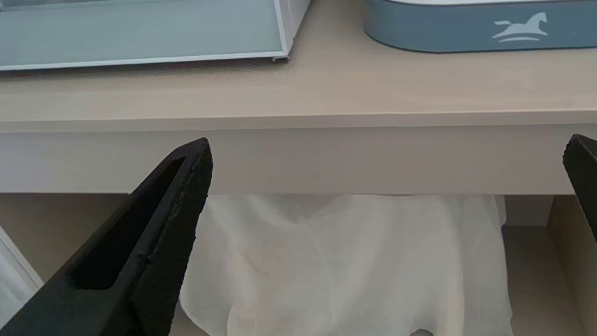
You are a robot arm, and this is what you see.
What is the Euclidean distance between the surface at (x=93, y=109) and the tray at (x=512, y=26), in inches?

17.3 inches

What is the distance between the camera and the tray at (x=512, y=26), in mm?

453 millimeters

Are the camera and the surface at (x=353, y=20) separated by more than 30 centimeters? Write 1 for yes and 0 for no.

1

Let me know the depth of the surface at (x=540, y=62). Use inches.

17.5 inches

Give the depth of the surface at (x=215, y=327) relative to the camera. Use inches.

31.6 inches

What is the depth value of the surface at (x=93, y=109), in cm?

48.9 centimeters

